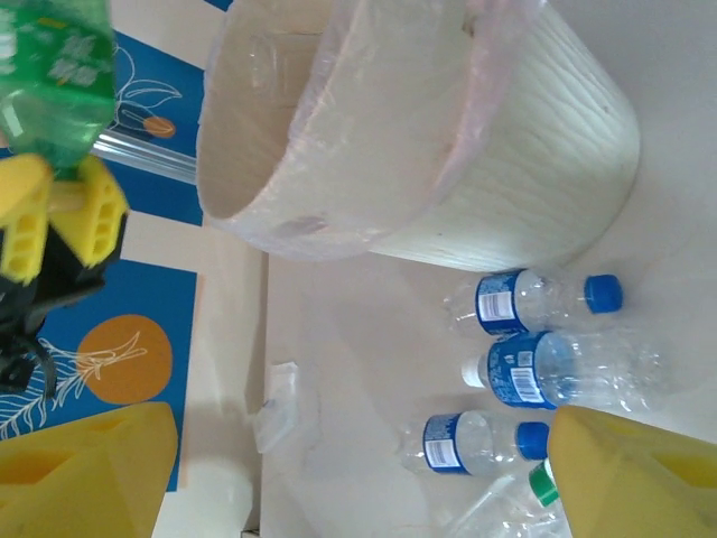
**Question:** Does the hand have to go higher or lower in its camera image to point at the blue label @ (439,434)? Use a full sentence.
**Answer:** Seen from the hand camera, aiming at the blue label @ (439,434) calls for a shift down.

**Question:** Teleop check — nudging the hand 81 millimeters forward, would it still be short of the green bottle @ (56,42)?
**Answer:** yes

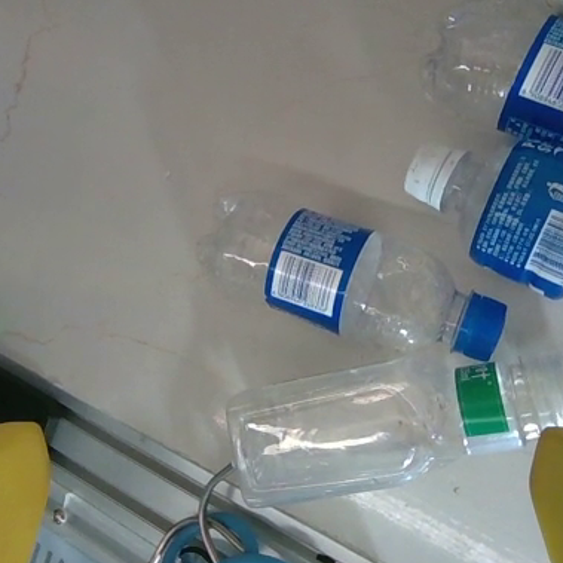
**Question:** Teleop check — nudging the hand 330 millimeters forward, would it still be short of the blue label @ (554,198)?
**Answer:** no

